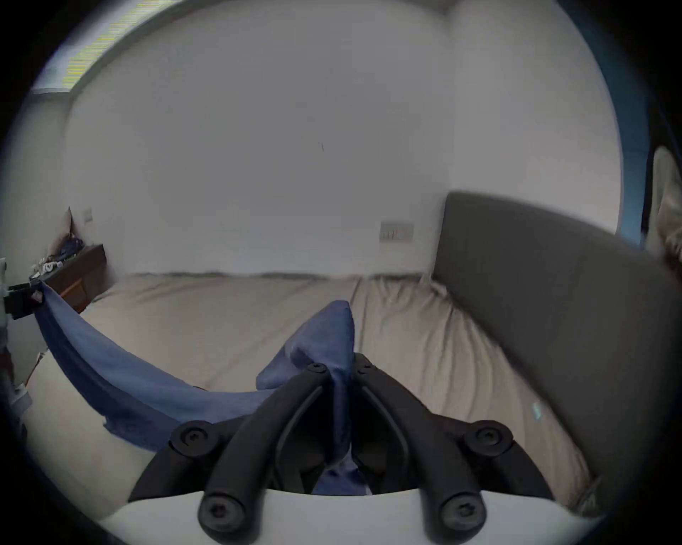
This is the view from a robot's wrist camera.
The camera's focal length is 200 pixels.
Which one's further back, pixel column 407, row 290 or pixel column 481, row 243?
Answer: pixel column 407, row 290
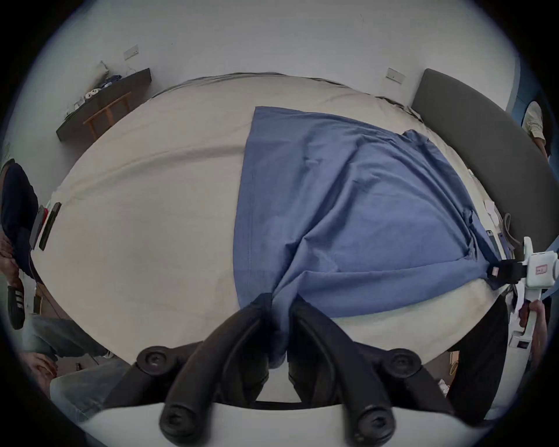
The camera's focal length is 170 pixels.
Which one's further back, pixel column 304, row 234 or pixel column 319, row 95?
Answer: pixel column 319, row 95
